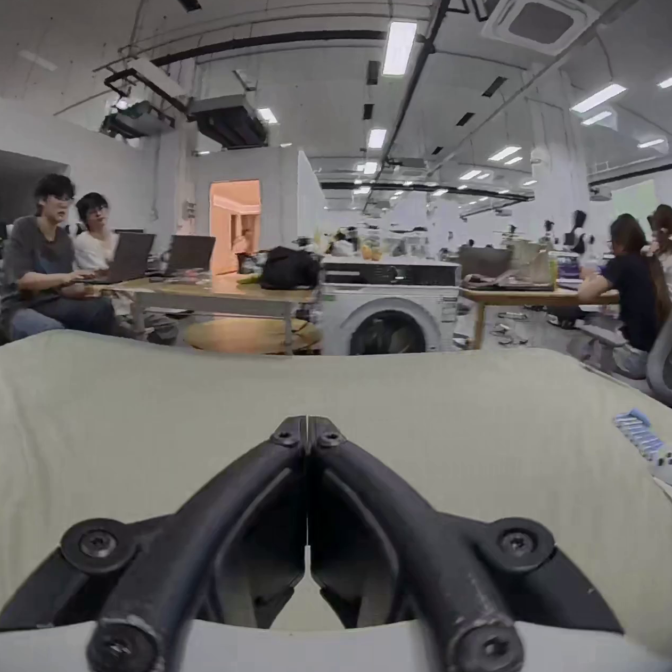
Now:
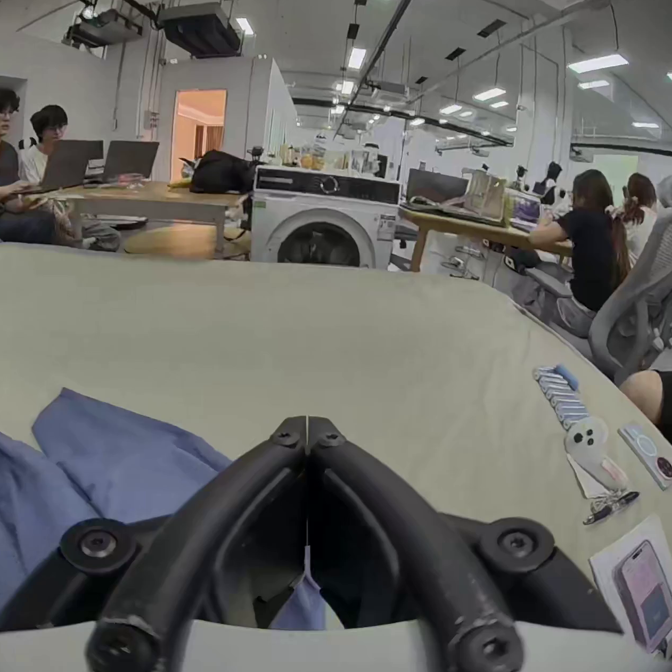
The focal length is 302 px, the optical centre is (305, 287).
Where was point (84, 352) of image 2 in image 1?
[211, 462]
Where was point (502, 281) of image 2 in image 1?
[553, 340]
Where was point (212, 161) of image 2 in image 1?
[279, 258]
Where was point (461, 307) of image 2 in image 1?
[537, 376]
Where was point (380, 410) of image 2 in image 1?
[510, 479]
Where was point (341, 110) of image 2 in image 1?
[366, 190]
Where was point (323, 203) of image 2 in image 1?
[389, 292]
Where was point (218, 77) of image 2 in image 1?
[249, 167]
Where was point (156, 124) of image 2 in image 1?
[193, 214]
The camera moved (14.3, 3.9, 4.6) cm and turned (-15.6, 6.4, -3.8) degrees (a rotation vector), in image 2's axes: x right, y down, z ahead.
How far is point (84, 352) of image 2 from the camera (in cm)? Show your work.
In image 1: (211, 462)
Lens distortion: too large to triangulate
Estimated depth ~ 38.7 cm
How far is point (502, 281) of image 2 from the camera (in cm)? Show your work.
In image 1: (553, 340)
Lens distortion: too large to triangulate
Estimated depth ~ 305.2 cm
